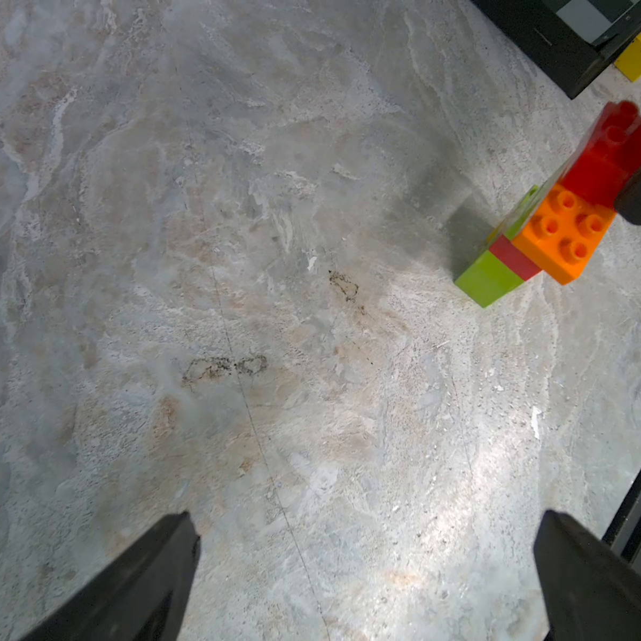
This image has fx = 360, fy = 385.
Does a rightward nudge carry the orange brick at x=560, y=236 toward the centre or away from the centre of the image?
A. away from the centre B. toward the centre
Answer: A
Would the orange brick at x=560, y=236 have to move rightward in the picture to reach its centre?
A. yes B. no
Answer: B
